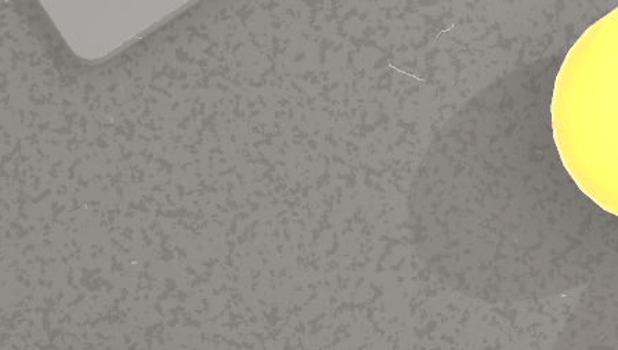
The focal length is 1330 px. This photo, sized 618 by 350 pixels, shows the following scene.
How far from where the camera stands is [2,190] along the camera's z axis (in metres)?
0.506

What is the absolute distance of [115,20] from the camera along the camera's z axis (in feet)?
1.631

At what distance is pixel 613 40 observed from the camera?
437mm

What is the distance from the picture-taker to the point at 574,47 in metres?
0.455

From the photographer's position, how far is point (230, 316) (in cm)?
50.2

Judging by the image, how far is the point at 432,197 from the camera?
0.500 metres
